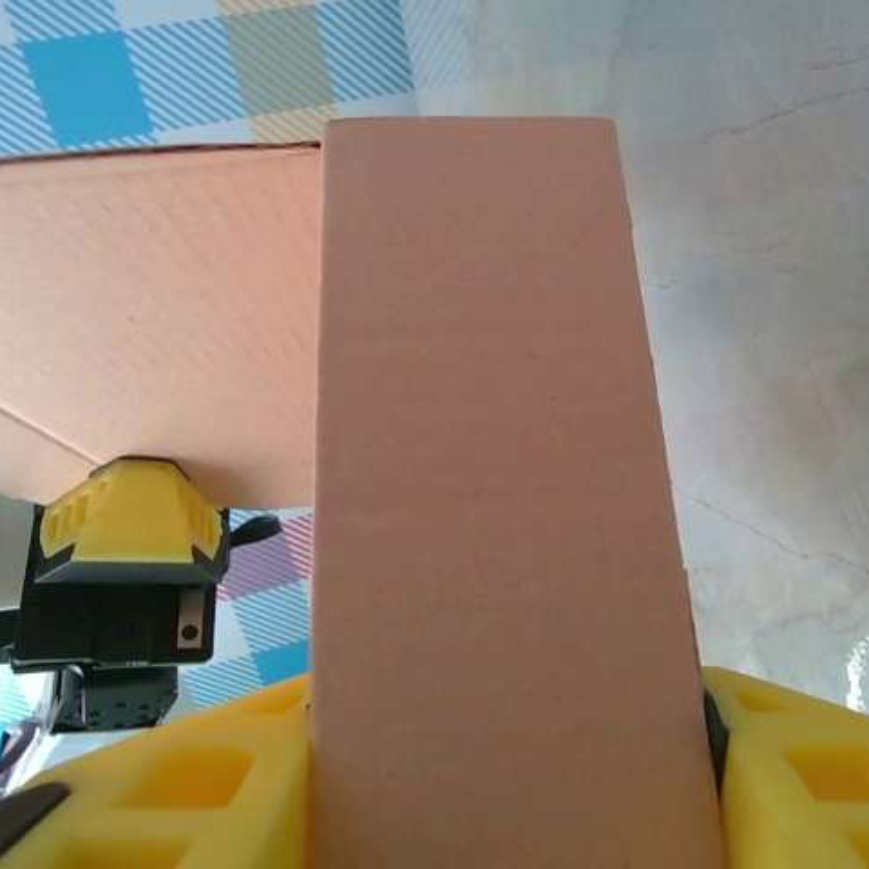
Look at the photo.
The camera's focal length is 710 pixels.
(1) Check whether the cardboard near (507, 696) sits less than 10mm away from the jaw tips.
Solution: No
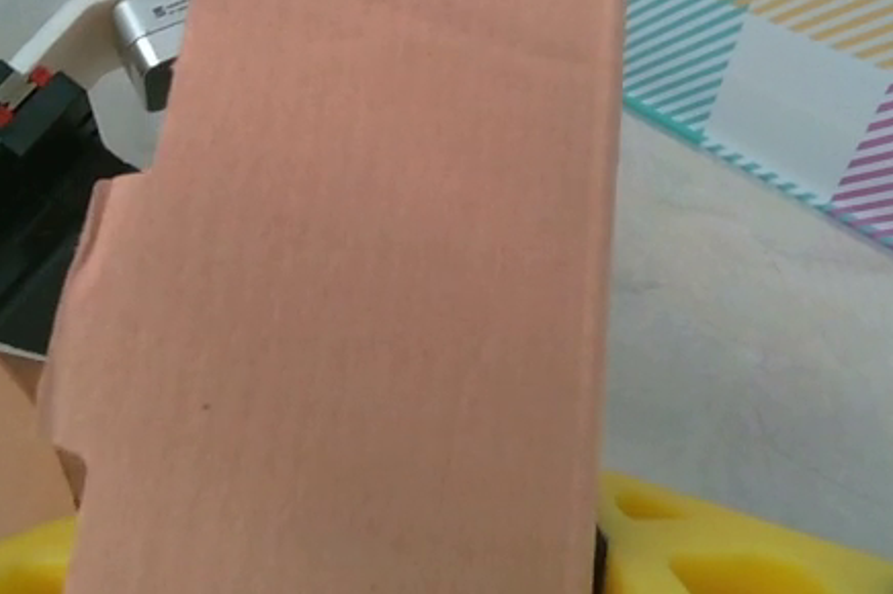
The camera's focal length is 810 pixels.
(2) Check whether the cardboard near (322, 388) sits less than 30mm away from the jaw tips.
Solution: No
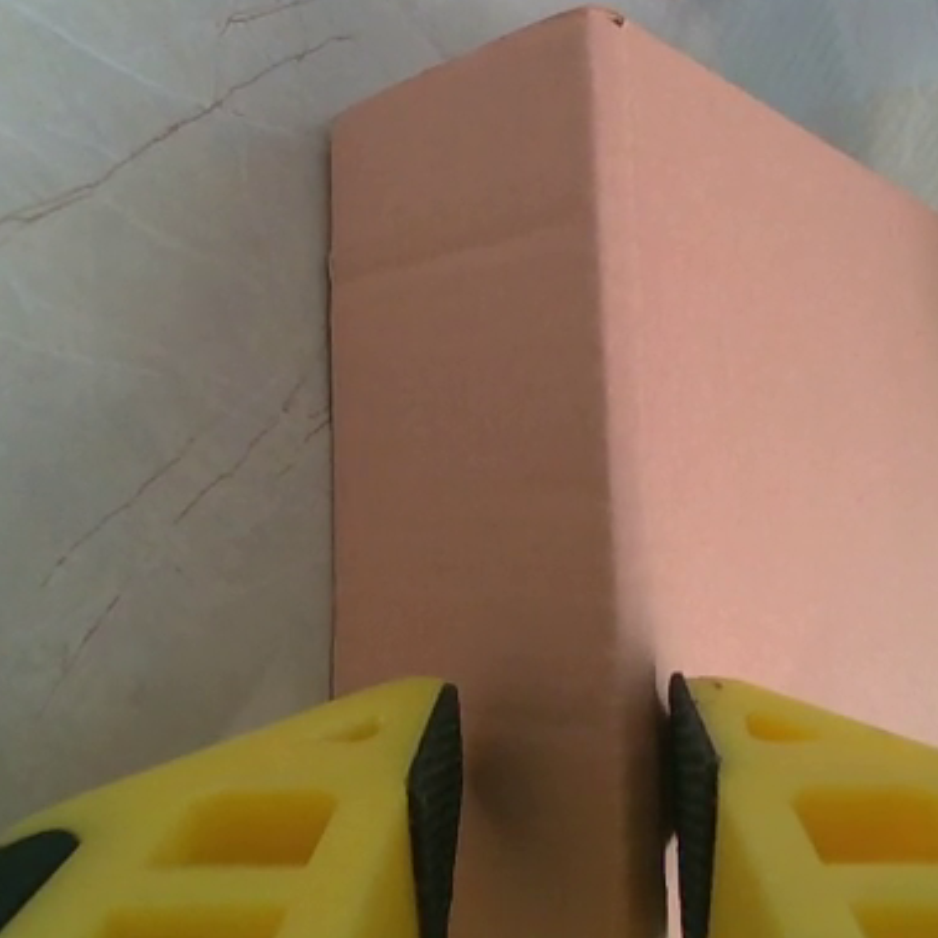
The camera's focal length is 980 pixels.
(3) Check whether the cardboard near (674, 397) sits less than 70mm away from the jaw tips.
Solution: Yes
